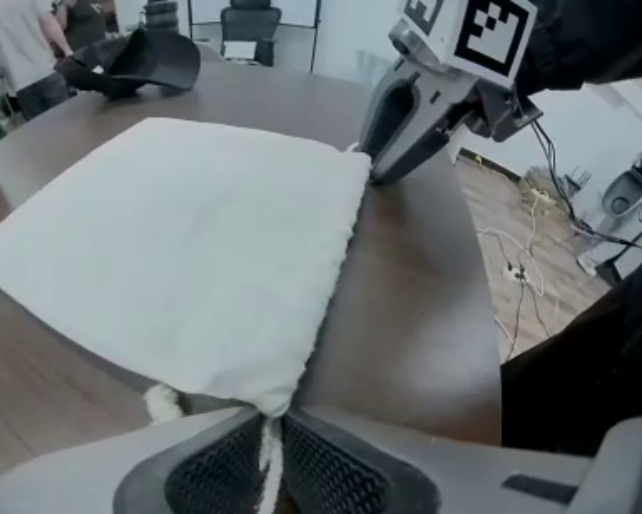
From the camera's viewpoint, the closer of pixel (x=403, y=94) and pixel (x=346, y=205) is pixel (x=346, y=205).
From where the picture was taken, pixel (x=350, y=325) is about six inches away.
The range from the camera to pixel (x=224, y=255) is six inches.
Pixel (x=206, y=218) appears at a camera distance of six inches.
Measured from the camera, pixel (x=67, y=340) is four inches away.
